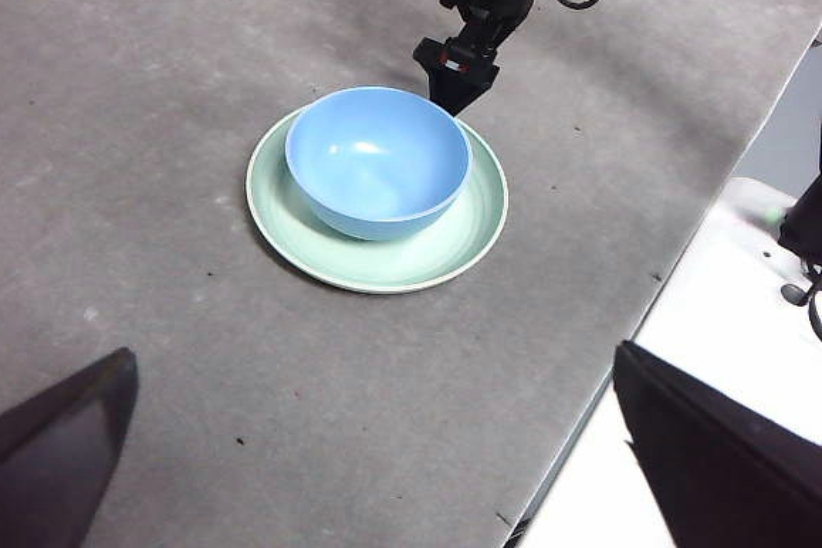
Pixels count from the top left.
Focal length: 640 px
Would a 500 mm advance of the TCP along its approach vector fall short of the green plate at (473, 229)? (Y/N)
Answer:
N
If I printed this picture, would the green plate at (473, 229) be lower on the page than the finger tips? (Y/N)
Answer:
N
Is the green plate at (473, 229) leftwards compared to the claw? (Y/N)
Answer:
N
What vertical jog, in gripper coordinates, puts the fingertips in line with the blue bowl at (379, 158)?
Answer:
down by 7.6 cm
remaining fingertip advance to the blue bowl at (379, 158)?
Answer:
~40.5 cm
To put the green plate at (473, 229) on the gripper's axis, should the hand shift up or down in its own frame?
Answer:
down
